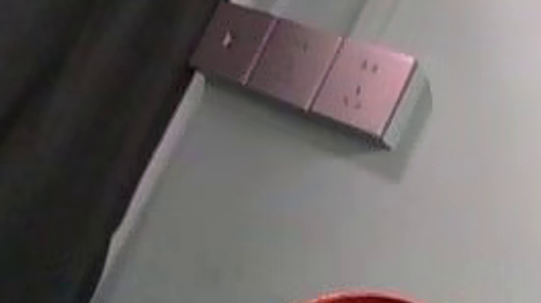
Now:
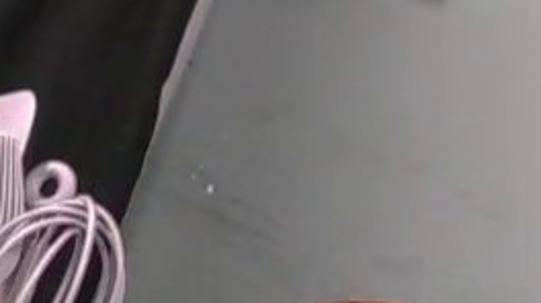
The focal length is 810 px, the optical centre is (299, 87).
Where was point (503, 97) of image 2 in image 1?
[454, 282]
